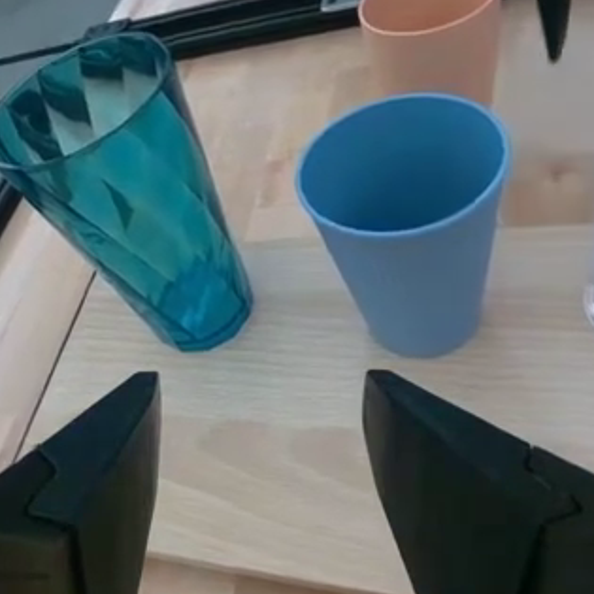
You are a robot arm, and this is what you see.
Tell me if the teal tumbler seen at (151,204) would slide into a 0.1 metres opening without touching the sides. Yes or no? Yes.
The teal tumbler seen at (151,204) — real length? I make the teal tumbler seen at (151,204) about 149 millimetres.
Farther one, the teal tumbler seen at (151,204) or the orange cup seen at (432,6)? The orange cup lies farther out.
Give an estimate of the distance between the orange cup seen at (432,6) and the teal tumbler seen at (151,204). About 244 millimetres.
